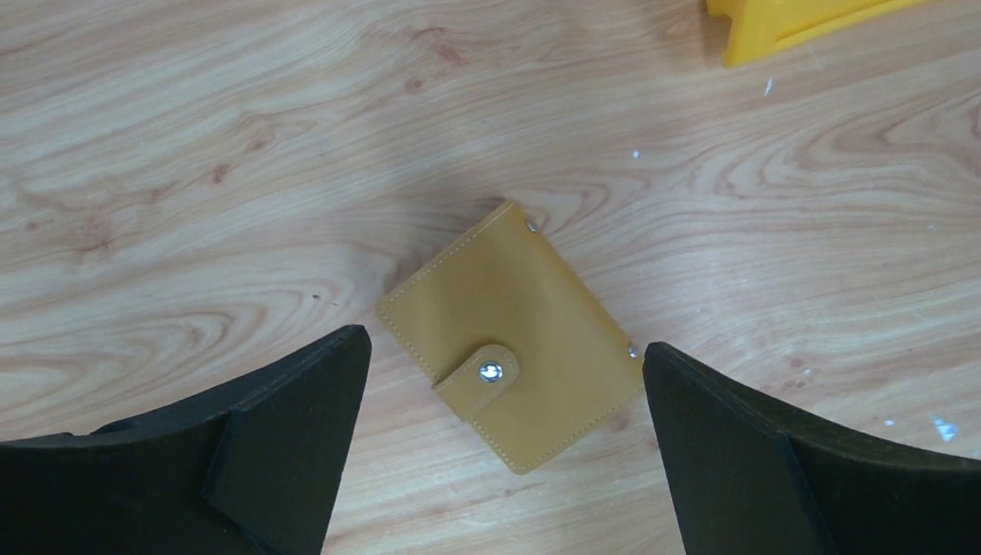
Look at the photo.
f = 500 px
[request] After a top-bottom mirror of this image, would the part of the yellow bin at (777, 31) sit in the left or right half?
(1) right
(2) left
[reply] 1
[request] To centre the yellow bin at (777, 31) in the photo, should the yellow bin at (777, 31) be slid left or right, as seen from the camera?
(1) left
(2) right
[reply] 1
